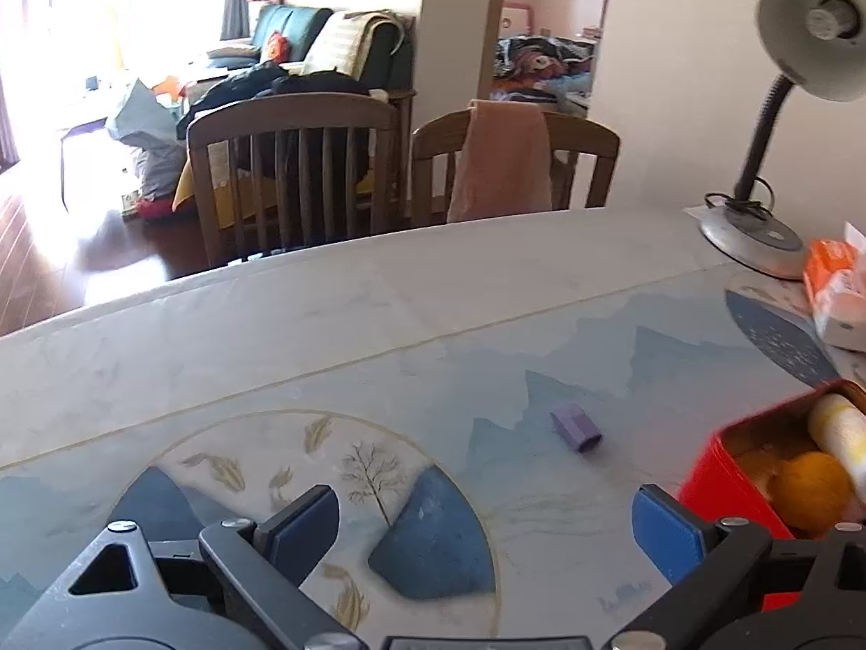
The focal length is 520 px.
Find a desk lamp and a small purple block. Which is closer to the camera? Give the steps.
Desk lamp: at (809, 56), depth: about 39.2 cm
Small purple block: at (578, 431), depth: about 34.3 cm
Compare the depths: 34.3 < 39.2
Closer: small purple block
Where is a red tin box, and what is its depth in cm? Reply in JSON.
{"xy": [723, 489], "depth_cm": 27.8}
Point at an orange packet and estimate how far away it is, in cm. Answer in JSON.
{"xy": [841, 292], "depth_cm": 46.3}
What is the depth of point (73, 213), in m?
2.144
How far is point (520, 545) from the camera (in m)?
0.288
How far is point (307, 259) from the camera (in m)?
0.490
